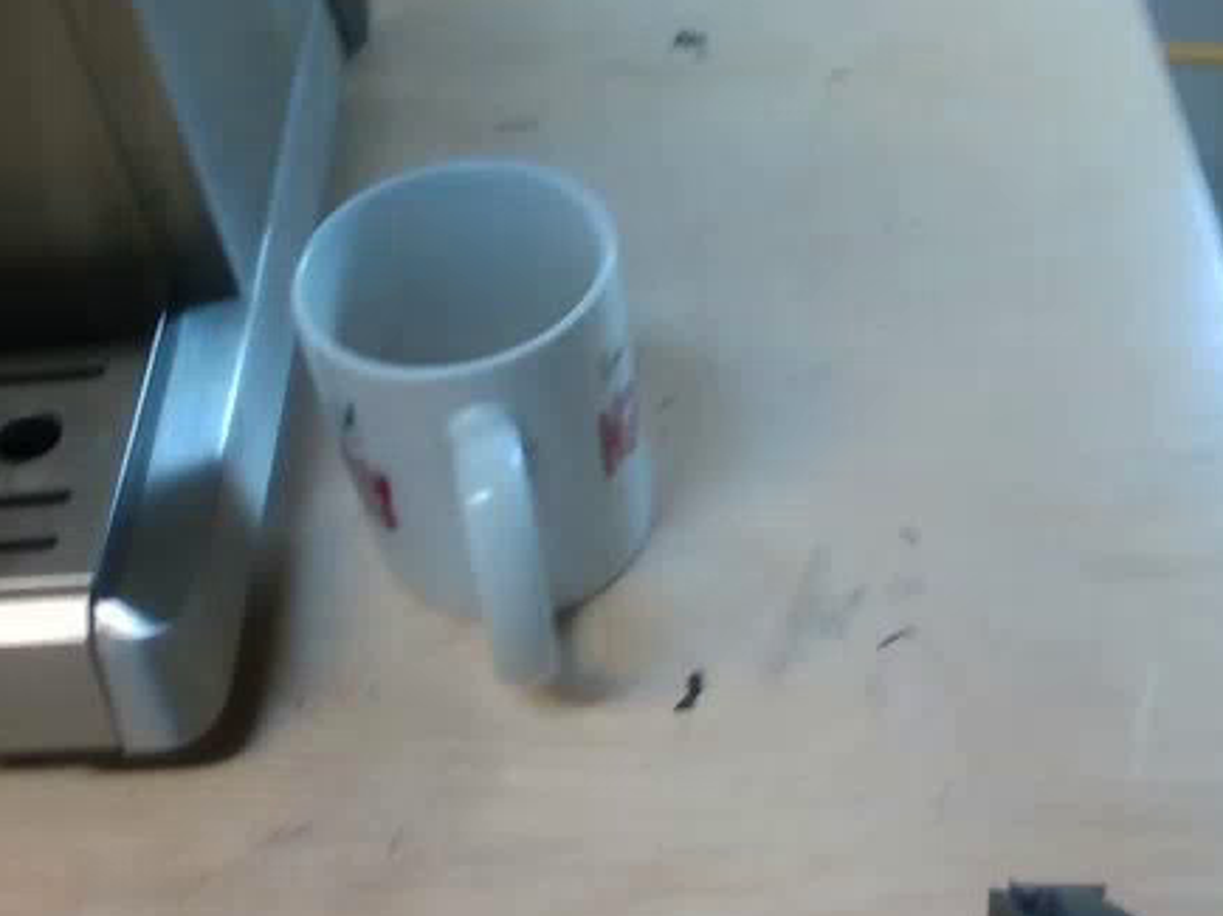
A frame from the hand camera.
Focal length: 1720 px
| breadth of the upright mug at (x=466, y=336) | 3.0 in |
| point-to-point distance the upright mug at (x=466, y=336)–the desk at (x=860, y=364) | 4.8 in |
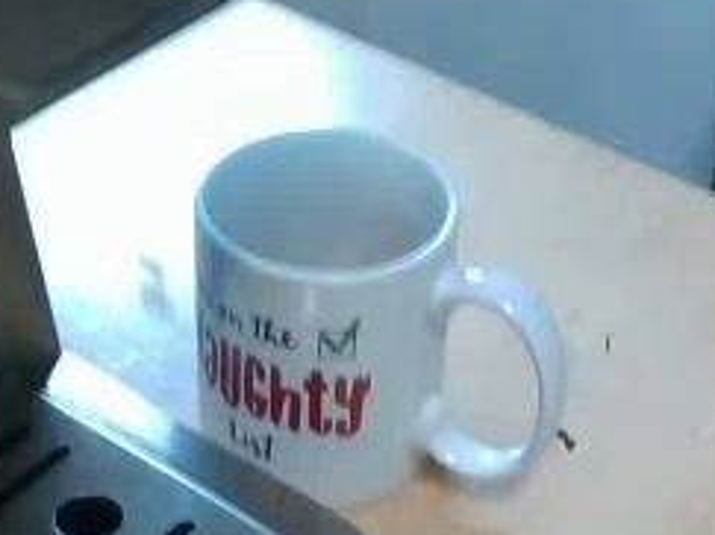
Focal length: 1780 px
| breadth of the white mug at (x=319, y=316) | 4.2 in |
